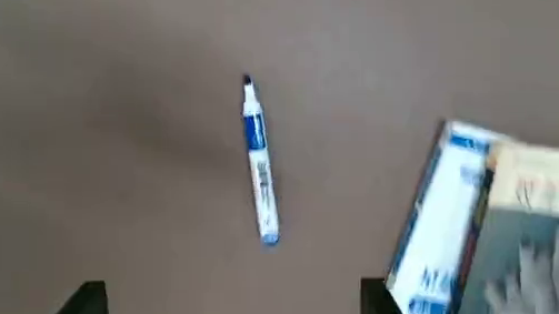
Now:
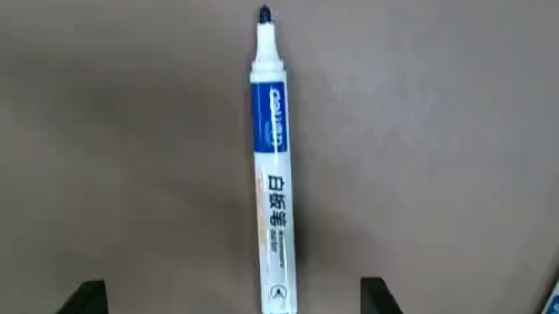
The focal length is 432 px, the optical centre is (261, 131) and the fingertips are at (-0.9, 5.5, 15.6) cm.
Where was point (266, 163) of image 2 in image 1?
[255, 155]
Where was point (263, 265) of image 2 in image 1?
[258, 208]
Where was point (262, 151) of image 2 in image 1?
[253, 148]
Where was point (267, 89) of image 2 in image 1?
[252, 118]
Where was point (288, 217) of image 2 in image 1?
[269, 182]
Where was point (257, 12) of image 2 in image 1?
[243, 78]
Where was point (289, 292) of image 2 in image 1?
[273, 221]
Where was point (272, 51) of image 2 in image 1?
[253, 98]
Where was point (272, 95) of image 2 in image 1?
[256, 121]
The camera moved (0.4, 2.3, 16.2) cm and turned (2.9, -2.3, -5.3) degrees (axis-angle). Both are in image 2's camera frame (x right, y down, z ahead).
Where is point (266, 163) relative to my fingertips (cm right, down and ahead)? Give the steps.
Same point in image 1: (255, 155)
Lens distortion: small, but there's too little parallax to triangulate reliably
Depth by eye ≈ 17.2 cm
Right of the camera = (x - centre x) * depth / focal length = (266 - 261) * 17.2 / 432 = 0.2 cm
Down from the camera = (y - centre y) * depth / focal length = (163 - 131) * 17.2 / 432 = 1.3 cm
Offset = (right, down, depth) - fingertips = (0.2, 1.3, 17.2) - (-0.9, 5.5, 15.6) = (1.1, -4.2, 1.6) cm
Would the fingertips close on that exact spot? no
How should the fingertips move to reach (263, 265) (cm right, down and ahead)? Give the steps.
Same point in image 1: (258, 208)
Lens distortion: small
Without the rotation = (258, 208) rotated by (-2.9, 2.3, 5.3) degrees = (267, 231)
Disparity in y = 231 - 265 = -34 px
Pixels from centre = 231 - 131 = 100 px
Depth = (focal length * move down - pixels from centre * move ahead) / disparity = (432 * 2.3 - 100 * 16.2) / (-34) = (993.6 - 1620) / (-34) = -626.4 / (-34) = 18.4 cm
Right of the camera = (x - centre x) * depth / focal length = (263 - 261) * 18.4 / 432 = 0.1 cm
Down from the camera = (y - centre y) * depth / focal length = (265 - 131) * 18.4 / 432 = 5.7 cm
Offset = (right, down, depth) - fingertips = (0.1, 5.7, 18.4) - (-0.9, 5.5, 15.6) = (1.0, 0.2, 2.8) cm
Would the fingertips close on that exact spot? no
